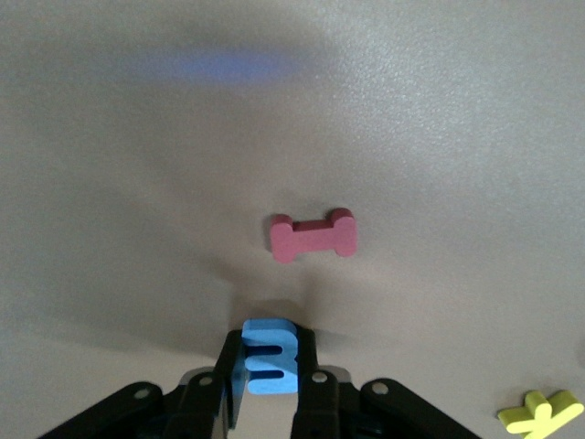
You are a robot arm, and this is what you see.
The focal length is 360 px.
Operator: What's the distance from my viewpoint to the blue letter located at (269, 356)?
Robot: 148 millimeters
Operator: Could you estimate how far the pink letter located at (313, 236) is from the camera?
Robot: 130 millimeters
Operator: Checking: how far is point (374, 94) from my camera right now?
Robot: 119 millimeters
